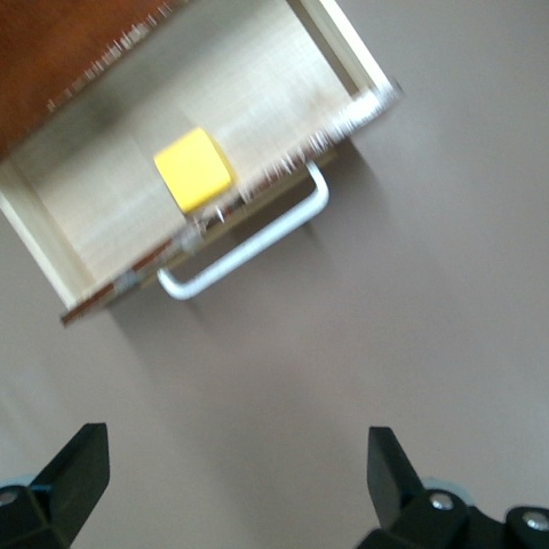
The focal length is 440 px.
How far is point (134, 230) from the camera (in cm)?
42.7
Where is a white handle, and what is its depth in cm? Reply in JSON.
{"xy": [312, 205], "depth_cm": 36.2}
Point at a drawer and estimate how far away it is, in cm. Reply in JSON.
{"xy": [277, 77], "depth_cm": 39.6}
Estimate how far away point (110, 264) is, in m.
0.43
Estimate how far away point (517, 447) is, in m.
0.50
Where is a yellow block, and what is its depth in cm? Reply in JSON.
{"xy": [193, 166], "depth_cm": 36.5}
